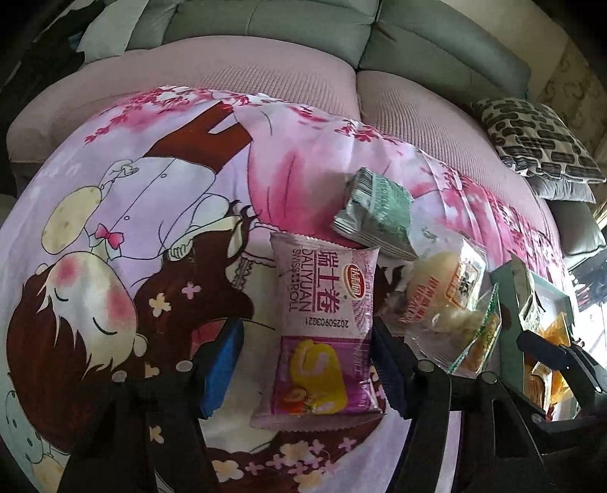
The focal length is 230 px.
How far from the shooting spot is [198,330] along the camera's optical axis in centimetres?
11.5

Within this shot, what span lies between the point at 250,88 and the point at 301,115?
5.37 inches

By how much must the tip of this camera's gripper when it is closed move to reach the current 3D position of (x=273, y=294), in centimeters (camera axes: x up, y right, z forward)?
(1.5, -1.6, 0.3)

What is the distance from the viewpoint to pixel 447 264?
0.120 m

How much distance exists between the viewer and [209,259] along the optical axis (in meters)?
0.132

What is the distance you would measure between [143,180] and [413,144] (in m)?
0.363

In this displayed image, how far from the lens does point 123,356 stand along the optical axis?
0.095 meters

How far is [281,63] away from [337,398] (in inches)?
22.27

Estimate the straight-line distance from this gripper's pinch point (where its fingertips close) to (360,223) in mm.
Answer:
76

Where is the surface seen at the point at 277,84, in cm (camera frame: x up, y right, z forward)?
(29.2, -4.2, 30.4)

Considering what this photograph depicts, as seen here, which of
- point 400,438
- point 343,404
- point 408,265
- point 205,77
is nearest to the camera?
point 343,404

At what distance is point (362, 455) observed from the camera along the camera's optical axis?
0.326 ft

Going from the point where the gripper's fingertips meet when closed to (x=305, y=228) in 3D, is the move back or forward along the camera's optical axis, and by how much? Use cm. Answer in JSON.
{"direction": "forward", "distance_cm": 2.9}

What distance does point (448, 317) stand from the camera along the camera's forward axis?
119 millimetres

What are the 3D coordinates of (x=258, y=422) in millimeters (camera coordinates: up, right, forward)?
(-75, -20, 88)

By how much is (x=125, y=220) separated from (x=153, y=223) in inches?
0.92

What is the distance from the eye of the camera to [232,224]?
0.144 m

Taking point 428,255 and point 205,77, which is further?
point 205,77

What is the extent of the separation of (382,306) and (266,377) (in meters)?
0.086

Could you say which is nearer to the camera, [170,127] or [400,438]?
[400,438]

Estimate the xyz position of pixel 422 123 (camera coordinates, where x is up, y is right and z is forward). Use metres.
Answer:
(0.262, 0.229, 0.343)

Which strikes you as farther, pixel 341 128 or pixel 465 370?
pixel 341 128

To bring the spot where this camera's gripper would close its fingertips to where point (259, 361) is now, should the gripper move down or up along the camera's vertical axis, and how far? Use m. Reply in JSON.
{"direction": "down", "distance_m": 0.020}

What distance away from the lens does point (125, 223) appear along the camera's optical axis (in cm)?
12.2

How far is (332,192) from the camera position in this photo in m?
0.180

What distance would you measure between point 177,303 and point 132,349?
0.133 ft

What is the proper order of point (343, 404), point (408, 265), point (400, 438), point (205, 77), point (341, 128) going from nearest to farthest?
point (343, 404)
point (400, 438)
point (408, 265)
point (341, 128)
point (205, 77)
